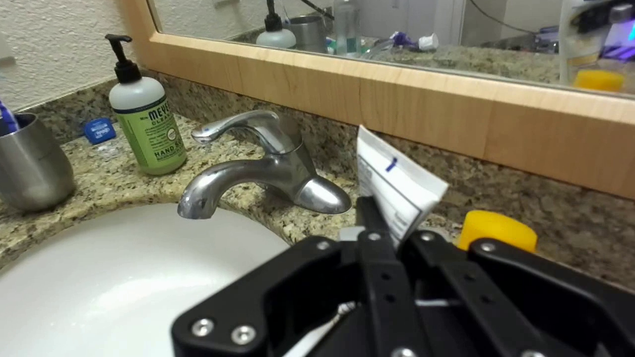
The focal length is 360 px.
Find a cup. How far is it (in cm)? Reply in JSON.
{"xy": [31, 163], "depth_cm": 43.5}
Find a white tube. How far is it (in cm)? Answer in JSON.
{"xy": [400, 181], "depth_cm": 14.3}
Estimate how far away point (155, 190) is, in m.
0.476
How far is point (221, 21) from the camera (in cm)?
79.1
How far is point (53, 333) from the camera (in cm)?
37.0
